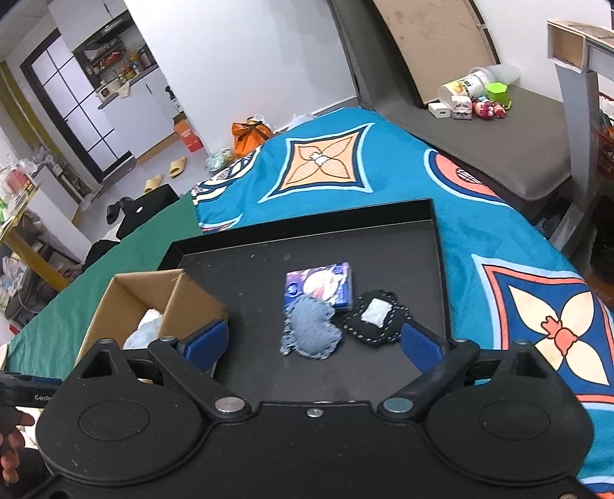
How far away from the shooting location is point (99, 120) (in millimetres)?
2130

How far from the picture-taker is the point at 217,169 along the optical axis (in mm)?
1306

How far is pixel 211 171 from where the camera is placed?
4.304 feet

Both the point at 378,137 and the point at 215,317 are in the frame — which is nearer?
the point at 215,317

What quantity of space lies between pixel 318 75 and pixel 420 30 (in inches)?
39.04

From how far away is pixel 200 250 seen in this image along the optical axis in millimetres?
436

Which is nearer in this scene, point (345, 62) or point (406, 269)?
point (406, 269)

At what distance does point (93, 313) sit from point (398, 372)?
58.8cm

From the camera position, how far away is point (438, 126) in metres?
0.495

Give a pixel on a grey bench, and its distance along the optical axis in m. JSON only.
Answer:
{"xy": [499, 134], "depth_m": 0.424}

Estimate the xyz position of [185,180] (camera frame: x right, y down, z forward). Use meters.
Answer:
(-0.822, -0.455, 1.642)

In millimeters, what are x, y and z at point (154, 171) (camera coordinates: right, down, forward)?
(-1296, -656, 1979)

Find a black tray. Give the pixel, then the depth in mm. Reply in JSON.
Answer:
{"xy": [384, 237], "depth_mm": 327}

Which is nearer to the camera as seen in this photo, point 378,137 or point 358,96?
point 378,137

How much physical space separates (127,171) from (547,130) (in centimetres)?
312.0

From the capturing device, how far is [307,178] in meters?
0.460

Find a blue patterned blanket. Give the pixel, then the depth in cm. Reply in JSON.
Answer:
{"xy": [441, 180], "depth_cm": 34.9}

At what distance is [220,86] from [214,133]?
26.1 centimetres

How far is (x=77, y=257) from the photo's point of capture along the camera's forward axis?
1374 millimetres

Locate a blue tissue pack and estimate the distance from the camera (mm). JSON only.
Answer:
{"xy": [322, 287], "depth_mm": 290}

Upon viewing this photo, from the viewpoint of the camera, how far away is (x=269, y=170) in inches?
20.22
